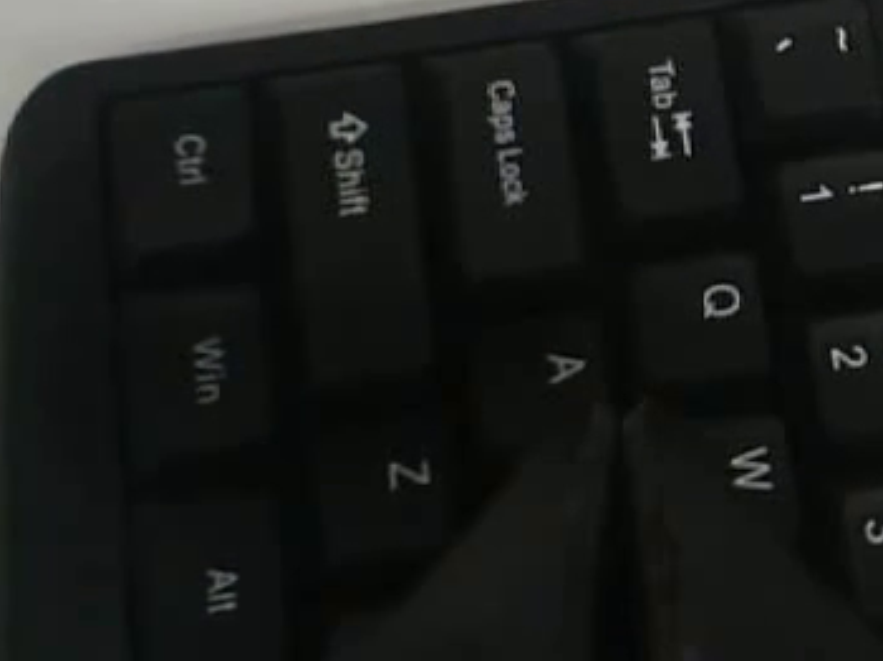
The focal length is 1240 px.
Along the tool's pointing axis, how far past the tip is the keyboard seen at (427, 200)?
Around 1.3 inches to go.
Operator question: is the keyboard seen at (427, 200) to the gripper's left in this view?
yes
